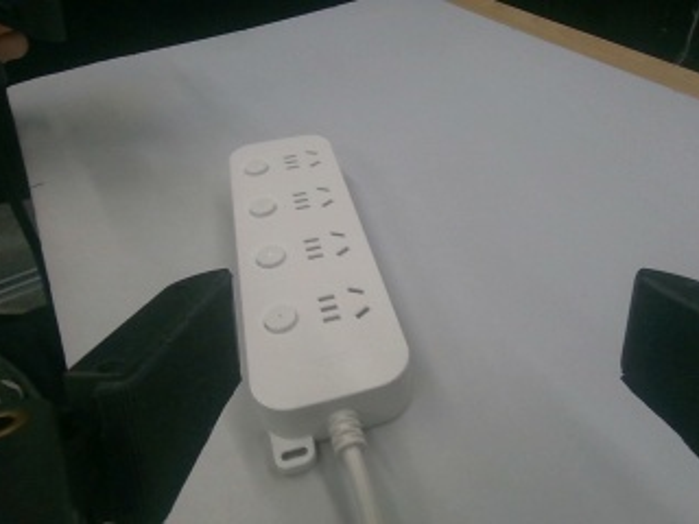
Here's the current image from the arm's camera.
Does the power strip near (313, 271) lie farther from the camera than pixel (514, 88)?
nope
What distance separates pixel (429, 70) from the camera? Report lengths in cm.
47.4 cm
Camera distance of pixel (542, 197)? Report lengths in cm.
31.9 cm
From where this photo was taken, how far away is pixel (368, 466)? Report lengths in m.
0.199 m
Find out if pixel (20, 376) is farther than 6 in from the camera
yep
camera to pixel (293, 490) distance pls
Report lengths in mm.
195 mm
